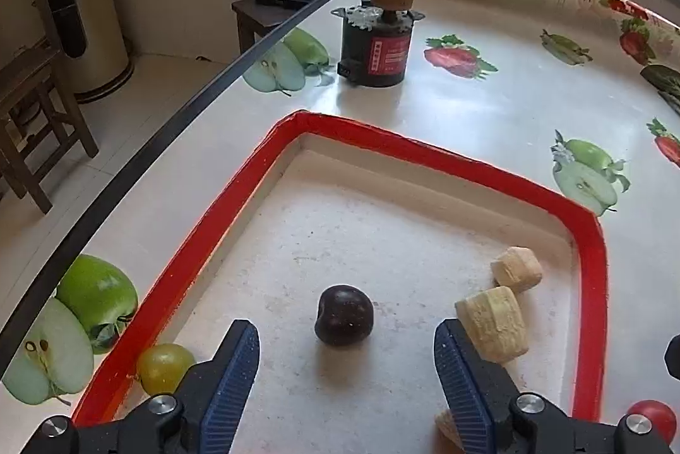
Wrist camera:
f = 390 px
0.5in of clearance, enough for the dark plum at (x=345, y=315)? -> No.
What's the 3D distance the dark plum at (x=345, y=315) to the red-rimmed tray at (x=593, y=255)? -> 15.1cm.
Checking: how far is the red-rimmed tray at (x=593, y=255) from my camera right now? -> 19.6cm.
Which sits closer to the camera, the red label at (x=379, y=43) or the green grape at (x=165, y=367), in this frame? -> The green grape.
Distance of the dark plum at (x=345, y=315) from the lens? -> 16.6cm.
